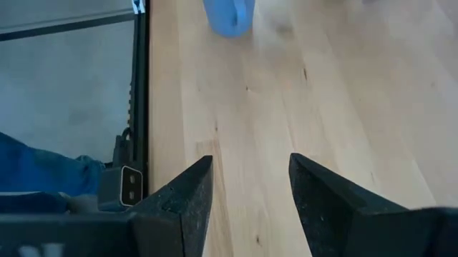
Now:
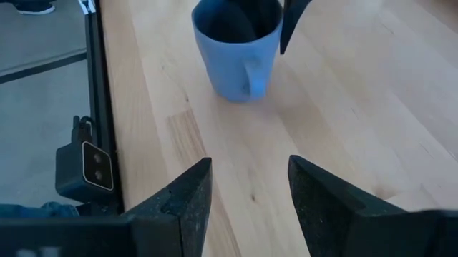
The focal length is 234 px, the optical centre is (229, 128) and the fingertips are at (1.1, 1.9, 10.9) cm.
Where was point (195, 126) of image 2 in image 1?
[219, 157]
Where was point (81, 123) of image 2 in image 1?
[121, 142]
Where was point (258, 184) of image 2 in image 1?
[265, 225]
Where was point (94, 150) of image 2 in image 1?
[130, 172]
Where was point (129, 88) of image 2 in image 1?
[166, 106]
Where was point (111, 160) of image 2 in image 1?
[143, 177]
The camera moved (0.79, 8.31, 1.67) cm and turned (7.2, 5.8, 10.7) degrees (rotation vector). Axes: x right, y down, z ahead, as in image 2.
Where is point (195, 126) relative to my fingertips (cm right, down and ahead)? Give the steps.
Same point in image 1: (219, 157)
Lens distortion: small
Corrected for the turn = (219, 157) rotated by (-7.2, -5.8, -10.7) degrees = (203, 191)
Parallax in y = 191 - 126 = 65 px
Pixels from centre = 191 - 128 = 63 px
Depth = (focal length * move down - pixels from centre * move ahead) / parallax = (234 * 8.31 - 63 * 1.67) / 65 = (1944.54 - 105.21) / 65 = 1839.33 / 65 = 28.3 cm
Right of the camera = (x - centre x) * depth / focal length = (195 - 229) * 28.3 / 234 = -4.1 cm
Down from the camera = (y - centre y) * depth / focal length = (126 - 128) * 28.3 / 234 = -0.2 cm
Offset = (right, down, depth) - fingertips = (-4.1, -0.2, 28.3) - (1.1, 1.9, 10.9) = (-5.2, -2.1, 17.4) cm
Between the fingers? no
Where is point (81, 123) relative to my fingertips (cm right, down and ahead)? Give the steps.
Same point in image 1: (121, 142)
Lens distortion: small
Corrected for the turn = (121, 142) rotated by (-7.2, -5.8, -10.7) degrees = (96, 197)
Parallax in y = 197 - 123 = 74 px
Pixels from centre = 197 - 128 = 69 px
Depth = (focal length * move down - pixels from centre * move ahead) / parallax = (234 * 8.31 - 69 * 1.67) / 74 = (1944.54 - 115.23) / 74 = 1829.31 / 74 = 24.7 cm
Right of the camera = (x - centre x) * depth / focal length = (81 - 229) * 24.7 / 234 = -15.6 cm
Down from the camera = (y - centre y) * depth / focal length = (123 - 128) * 24.7 / 234 = -0.5 cm
Offset = (right, down, depth) - fingertips = (-15.6, -0.5, 24.7) - (1.1, 1.9, 10.9) = (-16.7, -2.4, 13.8) cm
Between the fingers? no
